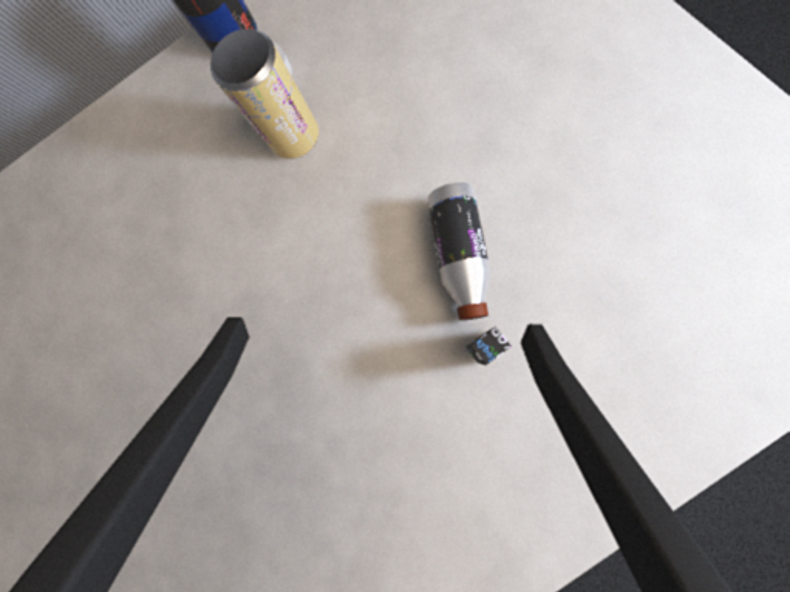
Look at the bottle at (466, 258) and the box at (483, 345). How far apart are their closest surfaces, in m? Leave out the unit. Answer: 0.014
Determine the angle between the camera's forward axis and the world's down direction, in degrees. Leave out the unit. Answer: 12
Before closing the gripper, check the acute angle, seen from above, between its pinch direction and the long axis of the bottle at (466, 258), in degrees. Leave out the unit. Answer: 80
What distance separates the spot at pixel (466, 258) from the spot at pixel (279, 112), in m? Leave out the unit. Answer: 0.245
